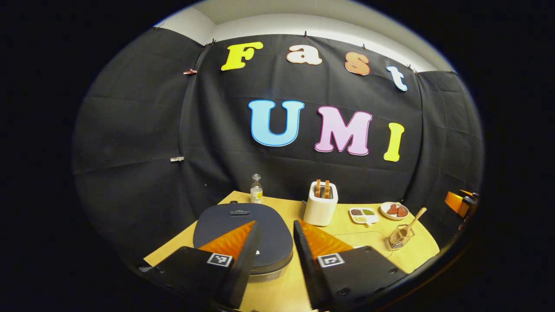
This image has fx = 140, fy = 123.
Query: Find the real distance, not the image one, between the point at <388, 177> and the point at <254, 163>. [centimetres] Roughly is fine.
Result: 89
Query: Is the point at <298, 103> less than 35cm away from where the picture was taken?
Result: Nope.
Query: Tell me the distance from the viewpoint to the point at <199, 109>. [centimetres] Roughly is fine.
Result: 81
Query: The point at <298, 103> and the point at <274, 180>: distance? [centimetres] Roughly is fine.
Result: 55
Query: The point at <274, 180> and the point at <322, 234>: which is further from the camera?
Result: point at <274, 180>
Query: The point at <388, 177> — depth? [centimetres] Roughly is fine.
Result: 69
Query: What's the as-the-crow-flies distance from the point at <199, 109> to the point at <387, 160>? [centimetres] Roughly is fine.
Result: 133
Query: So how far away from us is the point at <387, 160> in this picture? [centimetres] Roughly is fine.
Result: 68
